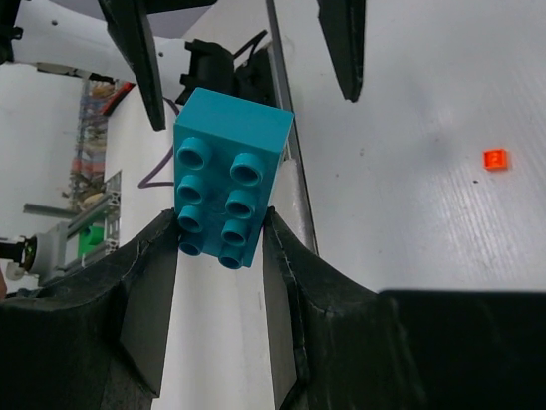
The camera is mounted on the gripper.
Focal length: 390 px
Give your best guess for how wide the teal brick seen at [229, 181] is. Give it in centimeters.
3.1 centimeters.
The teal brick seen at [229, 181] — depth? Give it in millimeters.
118 millimeters.
